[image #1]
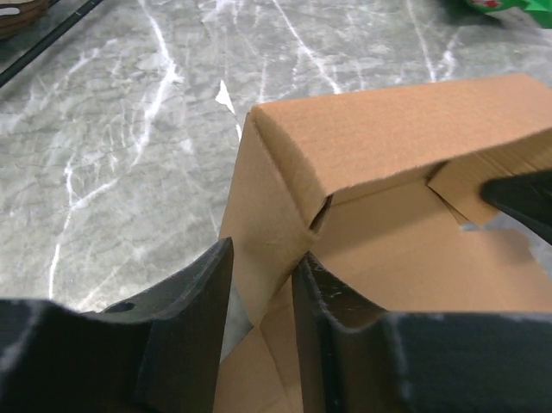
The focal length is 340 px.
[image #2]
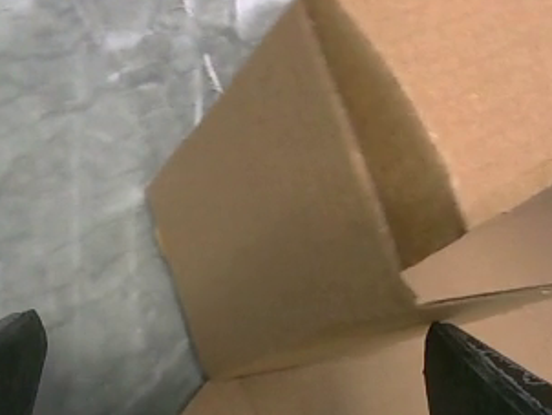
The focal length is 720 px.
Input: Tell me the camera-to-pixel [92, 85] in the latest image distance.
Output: Around 194 mm.
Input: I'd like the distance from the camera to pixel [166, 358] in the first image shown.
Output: About 64 mm from the camera.
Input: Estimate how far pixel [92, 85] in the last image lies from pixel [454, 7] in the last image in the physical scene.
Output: About 107 mm, straight-line.
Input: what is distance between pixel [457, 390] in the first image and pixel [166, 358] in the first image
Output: Somewhere around 52 mm.
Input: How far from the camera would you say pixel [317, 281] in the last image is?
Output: About 133 mm.
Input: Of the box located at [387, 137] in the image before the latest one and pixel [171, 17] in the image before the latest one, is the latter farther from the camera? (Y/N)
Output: Y
